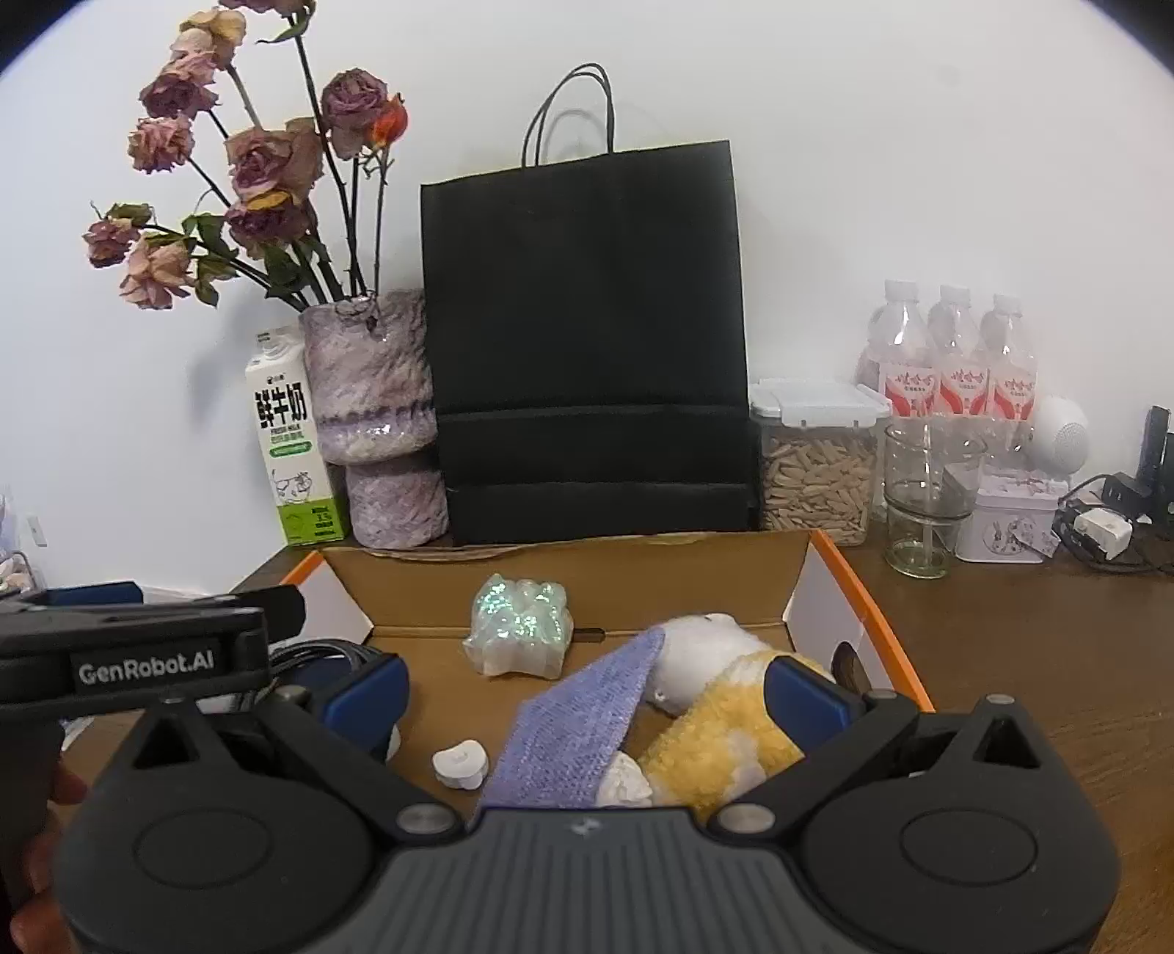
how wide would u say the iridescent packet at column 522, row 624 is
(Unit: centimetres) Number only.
5.8
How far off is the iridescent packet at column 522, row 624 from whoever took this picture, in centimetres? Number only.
29.4
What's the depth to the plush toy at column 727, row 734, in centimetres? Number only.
19.7
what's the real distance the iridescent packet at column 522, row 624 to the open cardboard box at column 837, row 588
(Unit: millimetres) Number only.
172
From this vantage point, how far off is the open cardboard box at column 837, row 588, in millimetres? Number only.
269
